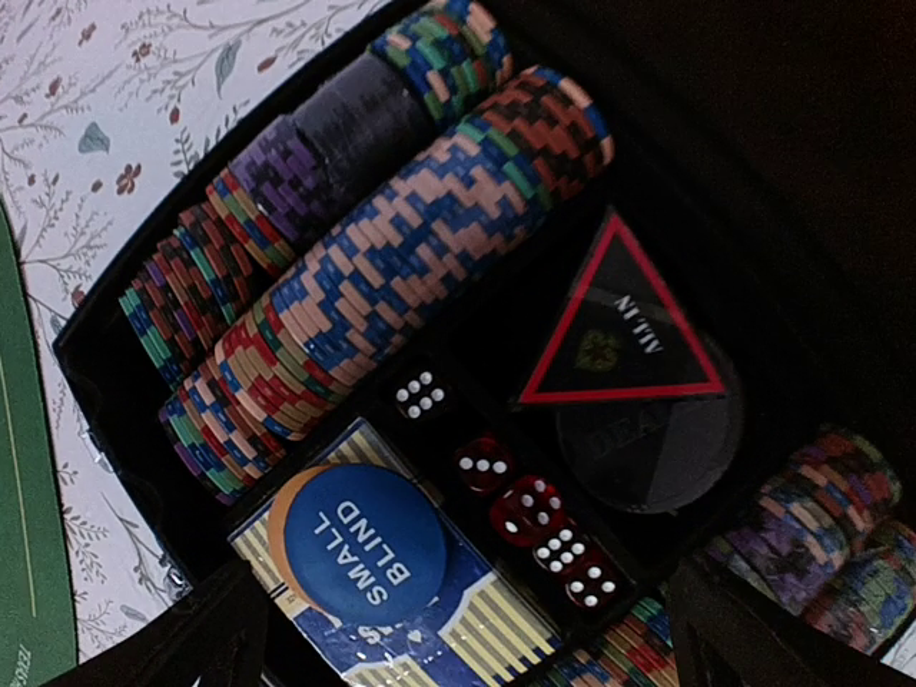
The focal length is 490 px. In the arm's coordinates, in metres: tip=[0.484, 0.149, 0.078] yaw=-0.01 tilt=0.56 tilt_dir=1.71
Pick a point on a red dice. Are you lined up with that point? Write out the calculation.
Red dice: at (525, 514)
Going straight down, the gripper lands at: (478, 542)
Error right in the picture ≈ 0.013 m
Error up in the picture ≈ 0.006 m
Picture right, in the arm's axes = (cos(yaw), sin(yaw)) = (cos(-0.01), sin(-0.01)) = (1.000, -0.010)
Picture up, in the arm's axes = (-sin(yaw), cos(yaw)) = (0.010, 1.000)
Move = error right × picture right + error up × picture up = 0.013 × (1.000, -0.010) + 0.006 × (0.010, 1.000) = (0.013, 0.006) m
New position = tip + move = (0.484, 0.149) + (0.013, 0.006) = (0.497, 0.155) m
Length of the move = √(0.013² + 0.006²) = 0.014 m
Lined up (within 0.02 m)? 0.014 < 0.02, so yes
